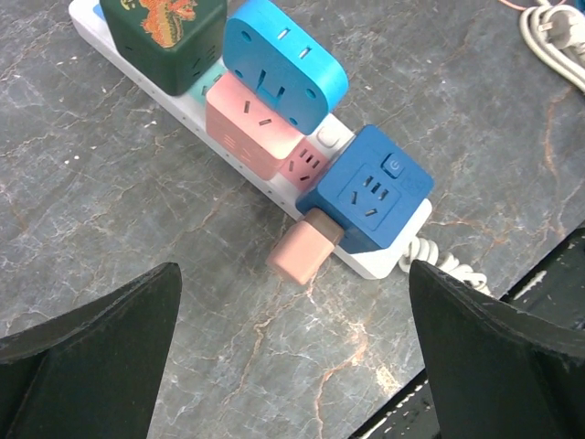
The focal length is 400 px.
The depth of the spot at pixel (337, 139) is 30 cm.
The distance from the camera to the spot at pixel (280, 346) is 30 cm.
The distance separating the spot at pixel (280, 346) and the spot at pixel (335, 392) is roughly 6 cm.
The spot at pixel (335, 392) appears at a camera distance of 31 cm.
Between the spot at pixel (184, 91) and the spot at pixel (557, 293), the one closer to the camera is the spot at pixel (184, 91).
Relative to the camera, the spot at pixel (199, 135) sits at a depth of 30 cm.
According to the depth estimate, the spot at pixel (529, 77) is 40 cm from the camera.
